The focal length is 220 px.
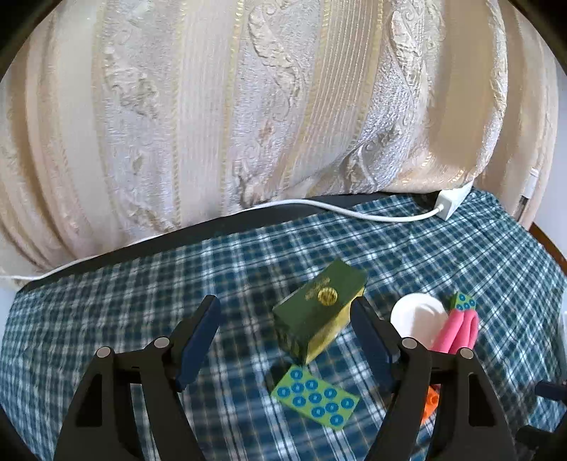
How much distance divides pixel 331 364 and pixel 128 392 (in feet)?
0.501

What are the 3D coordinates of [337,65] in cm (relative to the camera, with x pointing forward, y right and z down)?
(18.8, 6.1, -20.4)

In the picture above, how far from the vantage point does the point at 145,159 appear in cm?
21.8

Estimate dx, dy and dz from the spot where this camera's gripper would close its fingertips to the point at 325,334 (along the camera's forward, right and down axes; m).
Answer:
(0.006, 0.028, 0.028)

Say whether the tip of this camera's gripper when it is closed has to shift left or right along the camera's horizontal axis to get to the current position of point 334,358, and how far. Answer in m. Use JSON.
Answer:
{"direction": "right", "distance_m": 0.043}

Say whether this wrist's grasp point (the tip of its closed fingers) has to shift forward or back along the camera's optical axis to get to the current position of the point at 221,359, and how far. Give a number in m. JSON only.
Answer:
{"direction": "forward", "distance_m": 0.036}

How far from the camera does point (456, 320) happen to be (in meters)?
0.129

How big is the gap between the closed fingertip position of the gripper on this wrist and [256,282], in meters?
0.104

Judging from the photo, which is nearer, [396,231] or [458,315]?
[458,315]

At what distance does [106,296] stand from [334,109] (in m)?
0.373

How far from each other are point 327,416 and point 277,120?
0.300 metres

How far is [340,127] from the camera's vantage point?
0.749 feet

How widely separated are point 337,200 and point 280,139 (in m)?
0.133

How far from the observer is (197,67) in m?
0.171

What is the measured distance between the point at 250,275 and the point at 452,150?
386 millimetres

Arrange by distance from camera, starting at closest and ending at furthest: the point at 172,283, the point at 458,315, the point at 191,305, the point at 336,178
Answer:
the point at 458,315 → the point at 191,305 → the point at 172,283 → the point at 336,178

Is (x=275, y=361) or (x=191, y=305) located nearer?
(x=275, y=361)

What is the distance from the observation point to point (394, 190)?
1.075 feet

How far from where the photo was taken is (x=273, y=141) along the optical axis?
255 mm

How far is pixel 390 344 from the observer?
0.233ft

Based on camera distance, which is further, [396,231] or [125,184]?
[396,231]

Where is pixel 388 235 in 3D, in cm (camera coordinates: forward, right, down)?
(27.5, 14.2, -0.7)

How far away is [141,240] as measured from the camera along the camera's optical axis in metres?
0.297

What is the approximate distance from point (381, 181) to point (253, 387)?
309 millimetres

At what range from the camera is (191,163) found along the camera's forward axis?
247mm

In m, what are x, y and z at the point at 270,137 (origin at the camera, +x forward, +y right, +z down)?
(0.250, -0.018, -0.128)

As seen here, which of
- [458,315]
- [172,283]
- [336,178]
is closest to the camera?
[458,315]
